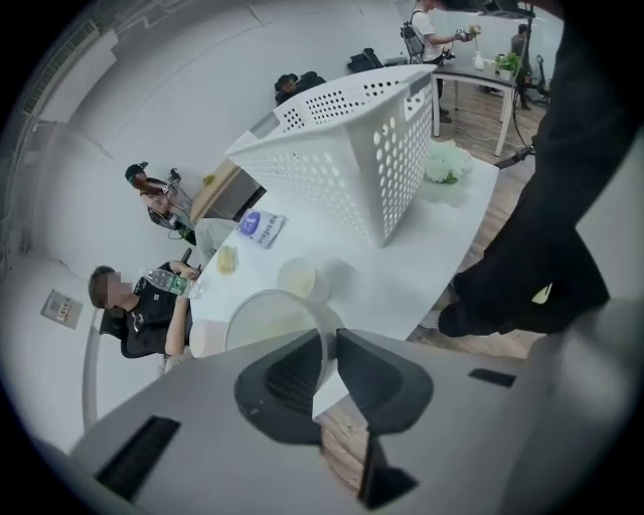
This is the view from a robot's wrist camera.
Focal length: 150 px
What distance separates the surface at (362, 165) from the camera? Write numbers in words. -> Eleven centimetres
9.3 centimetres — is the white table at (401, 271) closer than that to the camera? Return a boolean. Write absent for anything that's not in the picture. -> False
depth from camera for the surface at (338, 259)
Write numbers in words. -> Twenty-eight centimetres
